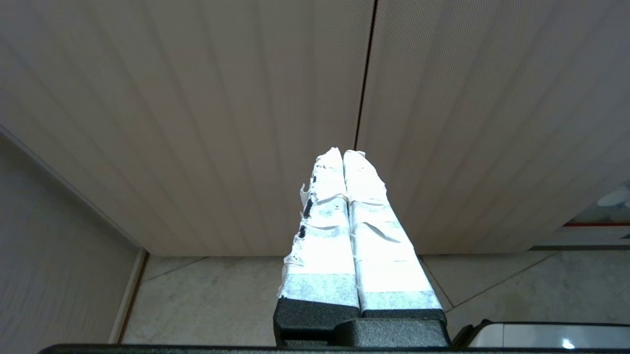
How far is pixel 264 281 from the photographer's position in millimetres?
741

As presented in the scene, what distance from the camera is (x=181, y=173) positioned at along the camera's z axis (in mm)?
455

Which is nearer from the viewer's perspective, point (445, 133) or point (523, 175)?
point (445, 133)

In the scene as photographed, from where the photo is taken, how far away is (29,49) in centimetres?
29.3

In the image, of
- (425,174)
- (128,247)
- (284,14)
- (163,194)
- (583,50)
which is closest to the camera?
(284,14)

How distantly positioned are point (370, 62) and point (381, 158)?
152 mm

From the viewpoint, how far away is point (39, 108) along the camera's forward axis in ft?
1.160

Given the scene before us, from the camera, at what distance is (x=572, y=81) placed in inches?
12.77

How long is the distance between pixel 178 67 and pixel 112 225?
0.487m

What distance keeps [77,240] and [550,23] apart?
724 mm

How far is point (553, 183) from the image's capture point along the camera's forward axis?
482 mm

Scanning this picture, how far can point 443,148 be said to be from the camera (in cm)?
41.1

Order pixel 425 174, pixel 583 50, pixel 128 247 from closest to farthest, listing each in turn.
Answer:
pixel 583 50 → pixel 425 174 → pixel 128 247

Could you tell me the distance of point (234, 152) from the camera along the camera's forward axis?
41.4 centimetres

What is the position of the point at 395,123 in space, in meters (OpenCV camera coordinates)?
(0.092, -0.066, 0.372)

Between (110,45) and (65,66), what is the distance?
0.059m

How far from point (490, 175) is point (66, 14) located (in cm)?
51.7

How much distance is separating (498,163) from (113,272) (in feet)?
2.412

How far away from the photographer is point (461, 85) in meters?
0.326

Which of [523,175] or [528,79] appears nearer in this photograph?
[528,79]

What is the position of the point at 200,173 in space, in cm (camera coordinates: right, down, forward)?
(-16.4, -1.0, 45.3)

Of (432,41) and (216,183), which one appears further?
(216,183)

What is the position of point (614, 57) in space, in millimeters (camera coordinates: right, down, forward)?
(279, -115, 301)
